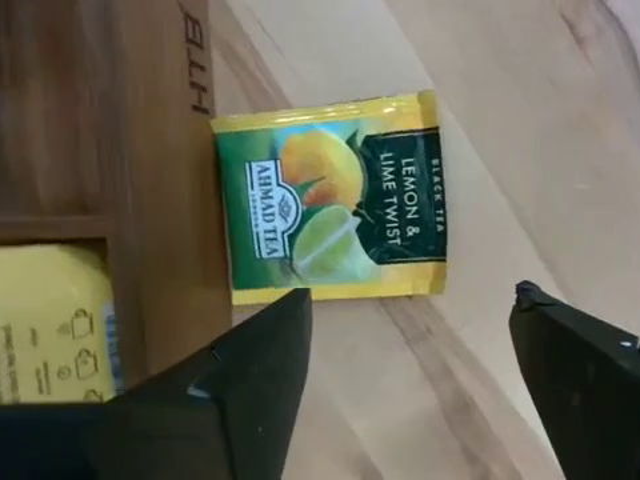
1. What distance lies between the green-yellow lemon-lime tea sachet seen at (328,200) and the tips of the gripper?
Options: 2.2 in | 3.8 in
2.2 in
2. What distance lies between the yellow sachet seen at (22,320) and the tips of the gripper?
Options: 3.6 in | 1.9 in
3.6 in
